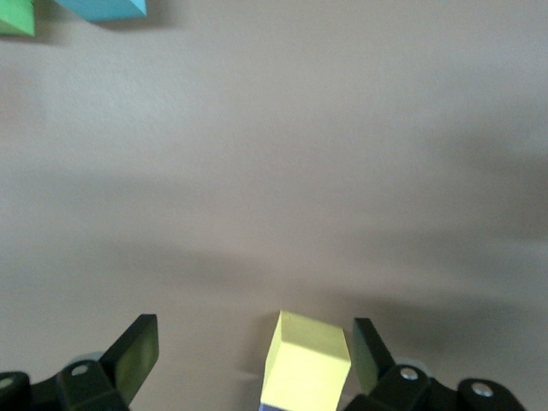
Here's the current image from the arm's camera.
Moving the light blue block at (99,13) toward the green block at (15,25): is that a move to the left or to the right in this view? Answer: left
In the wrist camera image, does the light blue block at (99,13) need to be moved right or left to be at the pale yellow-green block at (306,367)? Answer: right
From what you can see on screen, is the green block at (15,25) up or down from the pale yellow-green block at (306,367)? Answer: up
Would a 2.5 inches advance of the gripper leave its fingertips short of the spot where they're even with the light blue block at (99,13)? Answer: yes
Considering only the image's vertical axis, to reach the pale yellow-green block at (306,367), which way does the light blue block at (99,13) need to move? Answer: down
